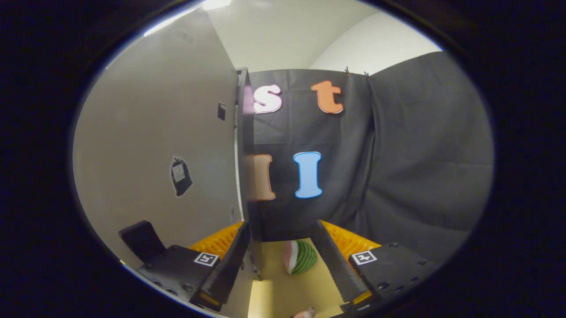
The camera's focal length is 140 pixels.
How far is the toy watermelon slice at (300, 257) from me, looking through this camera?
Looking through the camera, the toy watermelon slice at (300, 257) is about 558 mm away.

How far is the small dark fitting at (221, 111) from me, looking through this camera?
Looking through the camera, the small dark fitting at (221, 111) is about 271 mm away.

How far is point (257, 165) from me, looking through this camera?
Looking through the camera, point (257, 165) is about 868 mm away.

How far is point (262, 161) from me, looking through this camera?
Looking through the camera, point (262, 161) is about 864 mm away.

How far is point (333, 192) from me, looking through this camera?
Looking through the camera, point (333, 192) is about 855 mm away.

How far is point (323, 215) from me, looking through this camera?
Looking through the camera, point (323, 215) is about 879 mm away.

